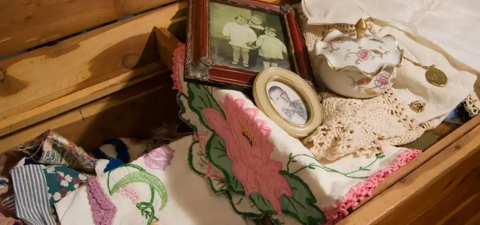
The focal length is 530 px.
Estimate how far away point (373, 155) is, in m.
0.740
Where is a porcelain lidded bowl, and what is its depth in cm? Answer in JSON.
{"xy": [358, 62], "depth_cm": 75.4}
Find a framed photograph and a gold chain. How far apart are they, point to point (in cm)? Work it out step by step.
Framed photograph: at (288, 101), depth ≈ 76.8 cm
Gold chain: at (419, 64), depth ≈ 84.5 cm
Difference across the image ≈ 22.5 cm
Depth difference = 84.5 - 76.8 = 7.7 cm
Straight-line distance = sqrt(difference across the image^2 + depth difference^2) = sqrt(22.5^2 + 7.7^2) = 23.8 cm
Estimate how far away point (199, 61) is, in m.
0.765
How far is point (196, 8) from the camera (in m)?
0.861
